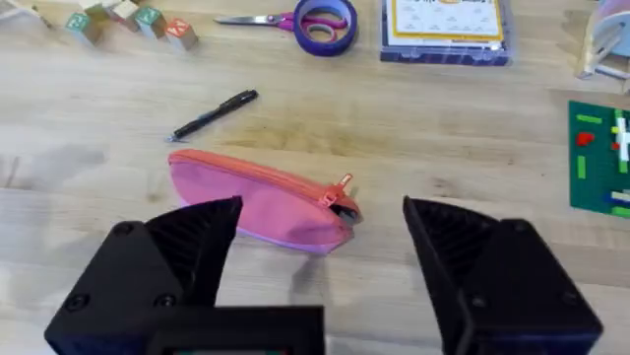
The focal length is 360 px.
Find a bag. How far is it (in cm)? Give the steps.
Pixel: (261, 202)
Endpoints: (174, 188), (360, 218)
Size in the image = √((360 - 174)² + (218 - 188)²) = 188 px
True size ≈ 23.0 cm
Depth = focal length · true size / size in the image = 360 · 23.0 / 188 = 44.0 cm
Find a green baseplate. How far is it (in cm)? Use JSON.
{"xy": [600, 158], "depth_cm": 48.1}
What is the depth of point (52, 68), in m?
0.551
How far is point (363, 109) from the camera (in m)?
0.517
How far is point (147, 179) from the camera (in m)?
0.483
